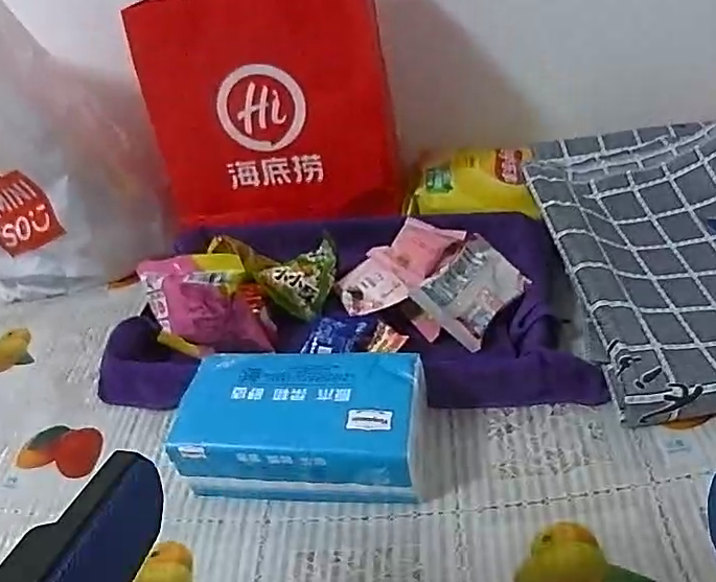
From where this photo was taken, how far away is the point at (2,217)? Roughly is fine. Spell it out.
Answer: Sixty-one centimetres.
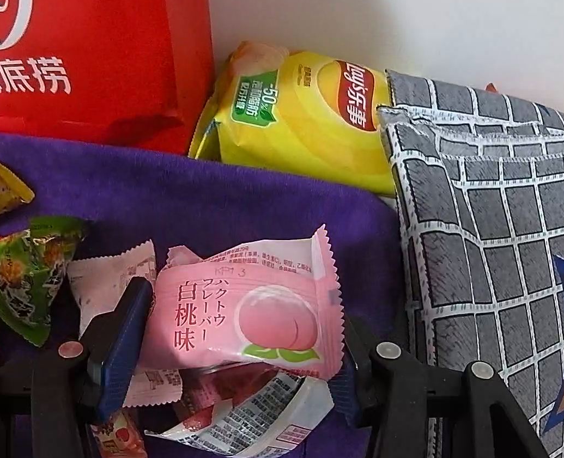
From where this photo was taken, how far away is the point at (294,385)? Roughly is fine. Spell it out.
Answer: Twelve centimetres.
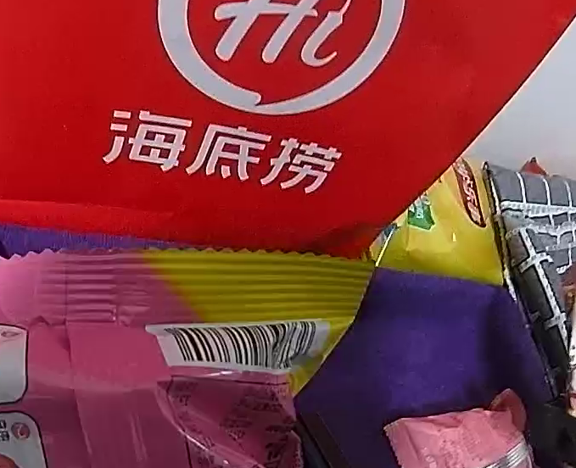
From where this photo was taken, how far away is the point at (494,212)? Roughly is fine. Spell it out.
Answer: Thirty-eight centimetres.
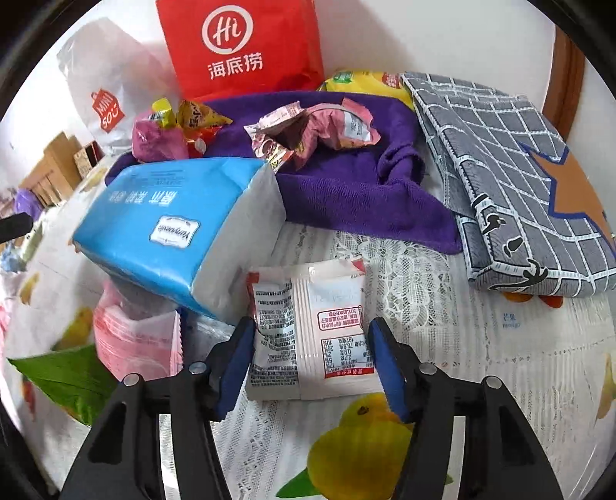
From where this photo was taken, how far away is the point at (185,286)? Roughly is fine. Spell it out.
Answer: Eight centimetres.
